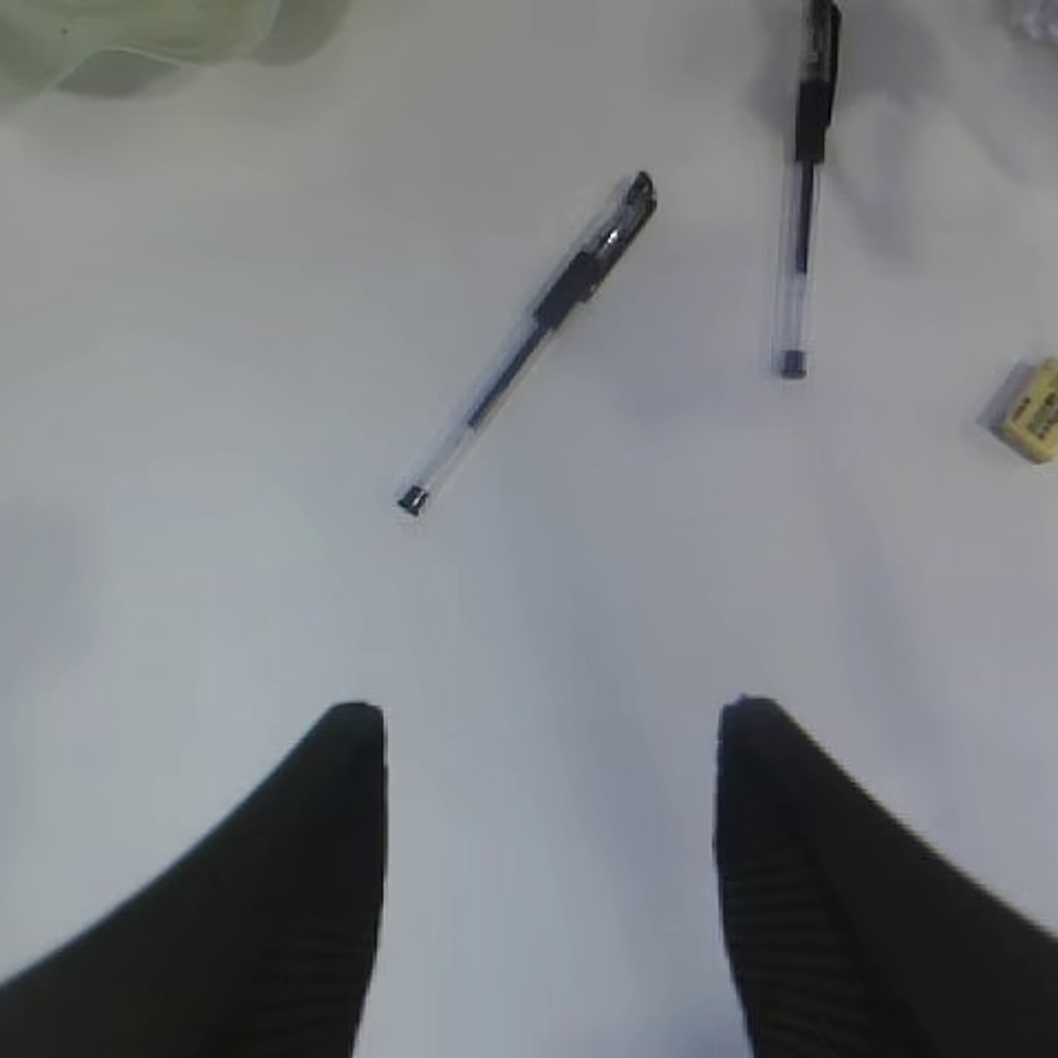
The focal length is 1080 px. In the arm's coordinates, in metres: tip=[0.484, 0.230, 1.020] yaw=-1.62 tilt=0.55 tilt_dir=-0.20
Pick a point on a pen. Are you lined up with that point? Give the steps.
Pen: pixel (580, 281)
Spot straight below the gripper: (472, 715)
Gap right in the picture ≈ 0.035 m
Gap up in the picture ≈ 0.152 m
Picture right, in the arm's axes = (cos(yaw), sin(yaw)) = (cos(-1.62), sin(-1.62)) = (-0.049, -0.999)
Picture up, in the arm's axes = (-sin(yaw), cos(yaw)) = (0.999, -0.049)
Move = gap right * picture right + gap up * picture up = 0.035 * (-0.049, -0.999) + 0.152 * (0.999, -0.049) = (0.150, -0.042) m
Target = tip + move = (0.484, 0.230) + (0.150, -0.042) = (0.634, 0.188) m
Distance to move = sqrt(0.150^2 + (-0.042)^2) = 0.156 m
Lined up (within 0.02 m)? 0.156 >= 0.02, so no
